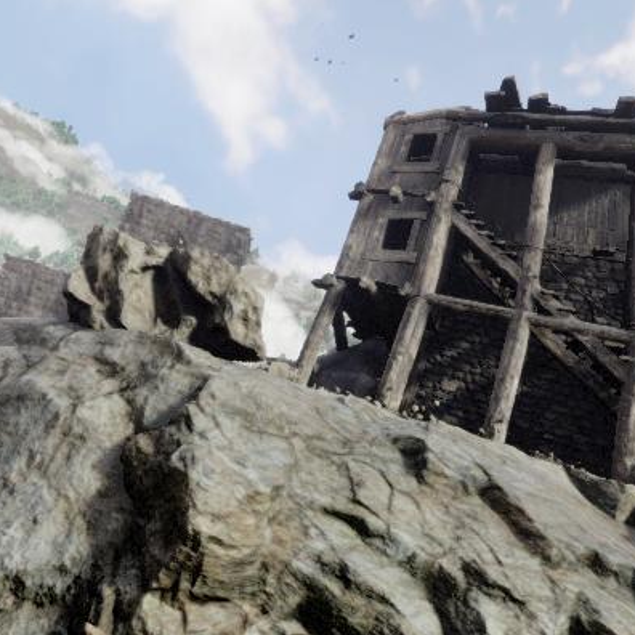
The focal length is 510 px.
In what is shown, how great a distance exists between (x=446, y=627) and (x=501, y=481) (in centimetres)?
213

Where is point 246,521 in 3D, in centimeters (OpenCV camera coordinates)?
(-73, 209, 551)

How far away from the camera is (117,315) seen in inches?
362

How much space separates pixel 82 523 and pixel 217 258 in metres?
4.84

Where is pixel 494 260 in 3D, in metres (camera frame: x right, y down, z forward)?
(4.24, -1.40, 12.11)

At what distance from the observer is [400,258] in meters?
13.0

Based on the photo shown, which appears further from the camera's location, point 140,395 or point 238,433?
point 140,395

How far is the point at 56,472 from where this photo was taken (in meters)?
6.68

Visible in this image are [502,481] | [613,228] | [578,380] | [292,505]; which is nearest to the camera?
[292,505]

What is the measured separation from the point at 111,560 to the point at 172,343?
10.1 feet

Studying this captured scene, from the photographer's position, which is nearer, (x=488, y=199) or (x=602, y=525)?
(x=602, y=525)

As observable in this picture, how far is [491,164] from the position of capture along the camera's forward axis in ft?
50.4

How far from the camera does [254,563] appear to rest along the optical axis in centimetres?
550

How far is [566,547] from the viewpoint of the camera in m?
6.25

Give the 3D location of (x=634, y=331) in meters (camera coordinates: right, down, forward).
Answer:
(6.57, 0.25, 10.59)

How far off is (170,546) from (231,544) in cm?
61

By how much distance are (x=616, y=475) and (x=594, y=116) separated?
843 cm

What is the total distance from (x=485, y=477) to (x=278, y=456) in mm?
2855

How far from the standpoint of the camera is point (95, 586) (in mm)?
5511

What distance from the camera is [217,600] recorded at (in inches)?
210

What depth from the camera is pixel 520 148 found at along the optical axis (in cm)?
1316

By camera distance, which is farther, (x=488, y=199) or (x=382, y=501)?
(x=488, y=199)

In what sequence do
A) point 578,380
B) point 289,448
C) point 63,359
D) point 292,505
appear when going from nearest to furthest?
point 292,505 < point 289,448 < point 63,359 < point 578,380
